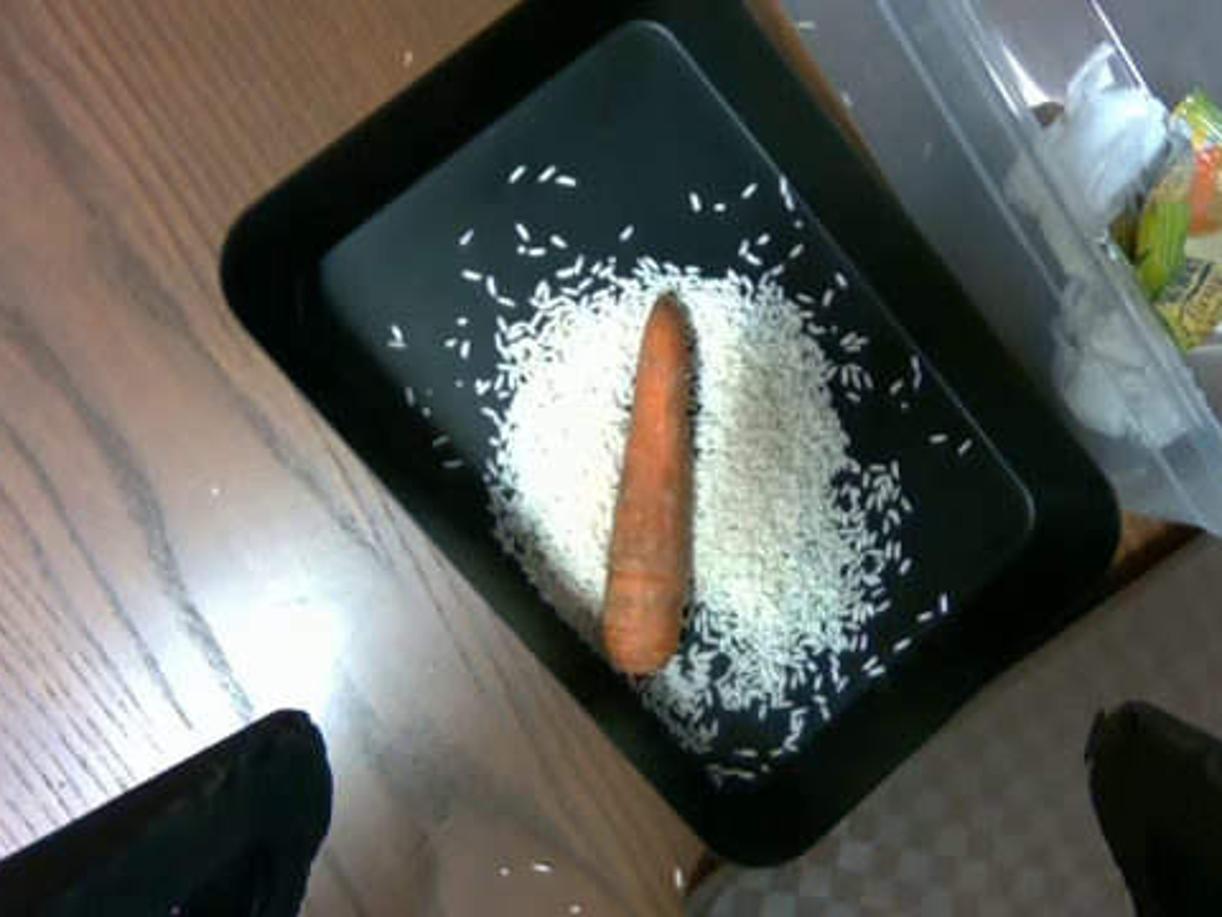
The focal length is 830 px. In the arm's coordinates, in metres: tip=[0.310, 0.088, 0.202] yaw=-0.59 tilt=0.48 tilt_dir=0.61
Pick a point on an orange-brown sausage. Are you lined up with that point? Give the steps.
Orange-brown sausage: pixel (645, 485)
Where the gripper would land: (594, 546)
Gap right in the image ≈ 0.016 m
Gap up in the image ≈ 0.023 m
Image right, in the arm's axes = (cos(yaw), sin(yaw)) = (cos(-0.59), sin(-0.59)) = (0.831, -0.556)
Image up, in the arm's axes = (-sin(yaw), cos(yaw)) = (0.556, 0.831)
Move = gap right × image right + gap up × image up = 0.016 × (0.831, -0.556) + 0.023 × (0.556, 0.831) = (0.026, 0.010) m
Target = tip + move = (0.310, 0.088) + (0.026, 0.010) = (0.336, 0.098) m
Distance to move = √(0.026² + 0.010²) = 0.028 m
Lined up (within 0.02 m)? 0.028 ≥ 0.02, so no
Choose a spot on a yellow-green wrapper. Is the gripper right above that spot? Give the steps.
Yellow-green wrapper: pixel (1210, 217)
Where the gripper would land: (594, 546)
Gap right in the image ≈ 0.202 m
Gap up in the image ≈ 0.115 m
Image right, in the arm's axes = (cos(yaw), sin(yaw)) = (cos(-0.59), sin(-0.59)) = (0.831, -0.556)
Image up, in the arm's axes = (-sin(yaw), cos(yaw)) = (0.556, 0.831)
Move = gap right × image right + gap up × image up = 0.202 × (0.831, -0.556) + 0.115 × (0.556, 0.831) = (0.232, -0.017) m
Target = tip + move = (0.310, 0.088) + (0.232, -0.017) = (0.542, 0.071) m
Distance to move = √(0.232² + (-0.017)²) = 0.233 m
Lined up (within 0.02 m)? 0.233 ≥ 0.02, so no
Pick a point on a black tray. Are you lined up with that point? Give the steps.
Black tray: pixel (291, 230)
Where the gripper would land: (594, 546)
Gap right in the image ≈ -0.098 m
Gap up in the image ≈ 0.104 m
Image right, in the arm's axes = (cos(yaw), sin(yaw)) = (cos(-0.59), sin(-0.59)) = (0.831, -0.556)
Image up, in the arm's axes = (-sin(yaw), cos(yaw)) = (0.556, 0.831)
Move = gap right × image right + gap up × image up = -0.098 × (0.831, -0.556) + 0.104 × (0.556, 0.831) = (-0.024, 0.141) m
Target = tip + move = (0.310, 0.088) + (-0.024, 0.141) = (0.286, 0.229) m
Distance to move = √((-0.024)² + 0.141²) = 0.143 m
Lined up (within 0.02 m)? 0.143 ≥ 0.02, so no
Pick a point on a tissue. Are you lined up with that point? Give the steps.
Tissue: pixel (1106, 357)
Where the gripper would land: (594, 546)
Gap right in the image ≈ 0.161 m
Gap up in the image ≈ 0.065 m
Image right, in the arm's axes = (cos(yaw), sin(yaw)) = (cos(-0.59), sin(-0.59)) = (0.831, -0.556)
Image up, in the arm's axes = (-sin(yaw), cos(yaw)) = (0.556, 0.831)
Move = gap right × image right + gap up × image up = 0.161 × (0.831, -0.556) + 0.065 × (0.556, 0.831) = (0.170, -0.036) m
Target = tip + move = (0.310, 0.088) + (0.170, -0.036) = (0.480, 0.052) m
Distance to move = √(0.170² + (-0.036)²) = 0.174 m
Lined up (within 0.02 m)? 0.174 ≥ 0.02, so no
